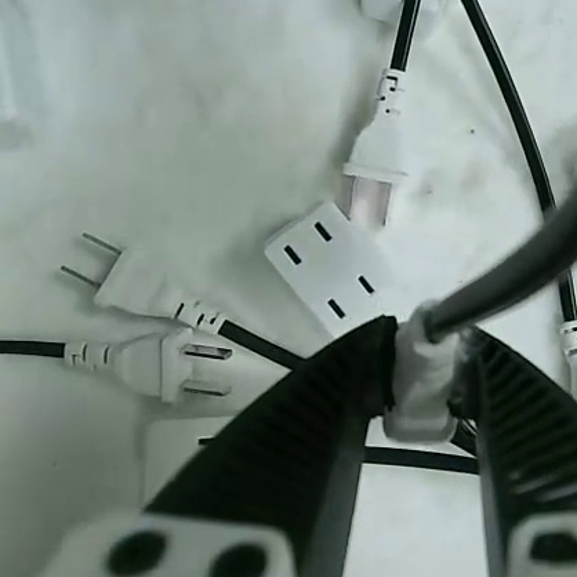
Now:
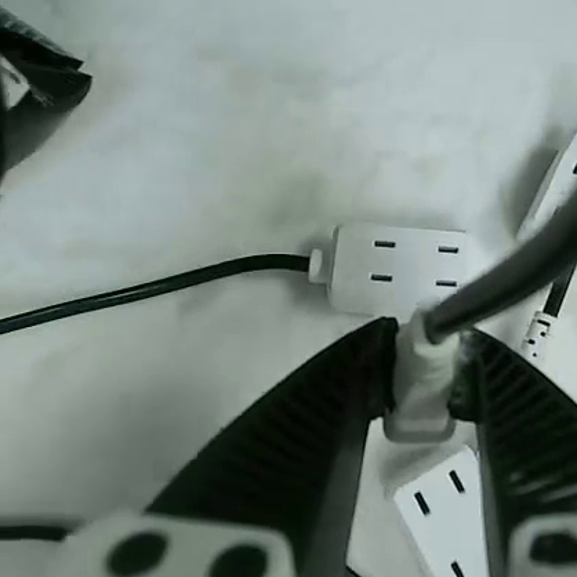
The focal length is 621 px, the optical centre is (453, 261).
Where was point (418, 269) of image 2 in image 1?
[266, 53]
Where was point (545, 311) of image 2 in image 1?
[394, 70]
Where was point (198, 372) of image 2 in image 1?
[55, 184]
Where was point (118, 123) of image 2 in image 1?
out of view
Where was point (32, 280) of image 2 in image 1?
out of view
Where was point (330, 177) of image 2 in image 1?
out of view
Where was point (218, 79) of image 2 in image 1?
out of view
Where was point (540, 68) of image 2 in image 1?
out of view
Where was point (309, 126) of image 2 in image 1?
out of view
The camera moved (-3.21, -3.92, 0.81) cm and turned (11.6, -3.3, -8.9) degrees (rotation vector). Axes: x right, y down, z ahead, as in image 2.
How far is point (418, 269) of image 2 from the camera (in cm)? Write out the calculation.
In image 1: (266, 53)
Lens distortion: small
Corrected for the turn = (266, 53) rotated by (-11.6, 3.3, 8.9) degrees = (335, 165)
Shift in y = 165 - 269 = -104 px
Pixels from centre = 165 - 261 = -96 px
Depth = (focal length * move down - pixels from centre * move ahead) / shift = (621 * (-3.92) - (-96) * 0.81) / (-104) = (-2434.32 - (-77.76)) / (-104) = -2356.56 / (-104) = 22.7 cm
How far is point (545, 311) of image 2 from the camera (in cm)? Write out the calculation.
In image 1: (394, 70)
Lens distortion: small
Corrected for the turn = (394, 70) rotated by (-11.6, 3.3, 8.9) degrees = (451, 197)
Shift in y = 197 - 311 = -114 px
Pixels from centre = 197 - 261 = -64 px
Depth = (focal length * move down - pixels from centre * move ahead) / shift = (621 * (-3.92) - (-64) * 0.81) / (-114) = (-2434.32 - (-51.84)) / (-114) = -2382.48 / (-114) = 20.9 cm
